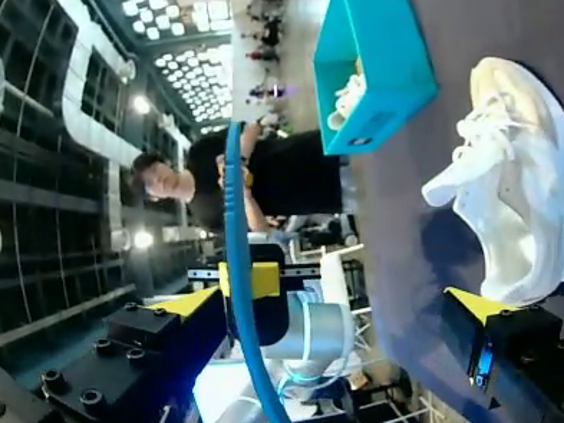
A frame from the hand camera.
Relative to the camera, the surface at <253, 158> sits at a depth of 125 centimeters.
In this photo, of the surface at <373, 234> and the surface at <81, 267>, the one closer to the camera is the surface at <373, 234>.
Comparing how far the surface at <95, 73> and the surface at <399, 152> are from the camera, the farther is the surface at <95, 73>.
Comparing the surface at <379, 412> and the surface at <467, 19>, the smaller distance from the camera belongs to the surface at <467, 19>.
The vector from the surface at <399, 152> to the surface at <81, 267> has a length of 647 centimeters.
